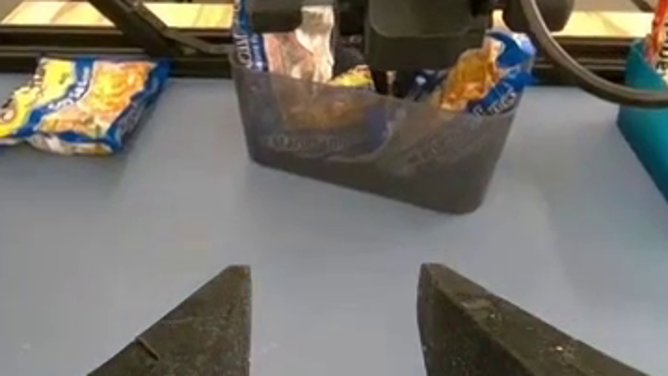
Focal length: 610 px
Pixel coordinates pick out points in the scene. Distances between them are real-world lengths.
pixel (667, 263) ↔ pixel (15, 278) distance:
39 centimeters.
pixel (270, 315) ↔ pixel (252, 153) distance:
15 centimeters.
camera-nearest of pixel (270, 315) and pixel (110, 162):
Pixel (270, 315).
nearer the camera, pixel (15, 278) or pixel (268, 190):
Pixel (15, 278).
